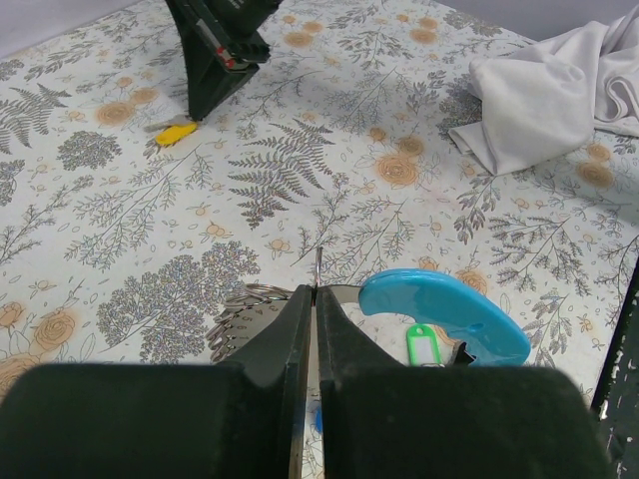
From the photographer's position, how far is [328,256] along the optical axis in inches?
13.28

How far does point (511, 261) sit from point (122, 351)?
329 mm

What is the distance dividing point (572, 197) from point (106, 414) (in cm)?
46.3

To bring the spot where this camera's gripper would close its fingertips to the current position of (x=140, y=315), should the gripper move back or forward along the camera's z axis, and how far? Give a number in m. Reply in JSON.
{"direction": "forward", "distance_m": 0.147}

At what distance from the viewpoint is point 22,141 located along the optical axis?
0.389 meters

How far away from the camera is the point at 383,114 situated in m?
0.450

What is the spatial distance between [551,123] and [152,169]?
0.427 m

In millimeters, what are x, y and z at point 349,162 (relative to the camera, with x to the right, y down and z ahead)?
(29, -86, 403)

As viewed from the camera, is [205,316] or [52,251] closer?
[205,316]

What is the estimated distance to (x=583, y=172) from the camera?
418mm

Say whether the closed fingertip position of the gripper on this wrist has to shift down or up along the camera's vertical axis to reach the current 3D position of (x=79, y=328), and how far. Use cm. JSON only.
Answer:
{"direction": "down", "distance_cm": 4.4}

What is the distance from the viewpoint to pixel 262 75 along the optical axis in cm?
47.7

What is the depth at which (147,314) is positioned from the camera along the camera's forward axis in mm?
297

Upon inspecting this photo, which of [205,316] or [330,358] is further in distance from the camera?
[205,316]

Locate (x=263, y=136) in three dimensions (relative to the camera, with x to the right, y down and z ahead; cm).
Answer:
(-6.3, -11.6, 41.6)

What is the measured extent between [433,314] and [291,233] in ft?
0.670

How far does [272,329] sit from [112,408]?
6.8 centimetres

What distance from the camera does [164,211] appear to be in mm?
352

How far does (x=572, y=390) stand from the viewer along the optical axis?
33 millimetres

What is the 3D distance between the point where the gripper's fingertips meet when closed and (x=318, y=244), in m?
0.195

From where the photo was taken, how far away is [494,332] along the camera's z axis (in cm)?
16.2

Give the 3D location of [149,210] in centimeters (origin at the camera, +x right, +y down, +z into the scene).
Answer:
(-15.7, -3.2, 35.2)

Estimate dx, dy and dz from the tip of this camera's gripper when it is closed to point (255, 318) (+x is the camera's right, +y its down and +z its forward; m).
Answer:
(-0.026, 0.015, 0.026)

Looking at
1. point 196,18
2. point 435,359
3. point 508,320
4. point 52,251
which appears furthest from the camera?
point 196,18

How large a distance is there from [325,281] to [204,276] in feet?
0.329

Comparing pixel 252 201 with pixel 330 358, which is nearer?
pixel 330 358

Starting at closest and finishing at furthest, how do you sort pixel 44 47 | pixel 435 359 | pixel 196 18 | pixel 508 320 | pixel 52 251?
1. pixel 508 320
2. pixel 435 359
3. pixel 52 251
4. pixel 196 18
5. pixel 44 47
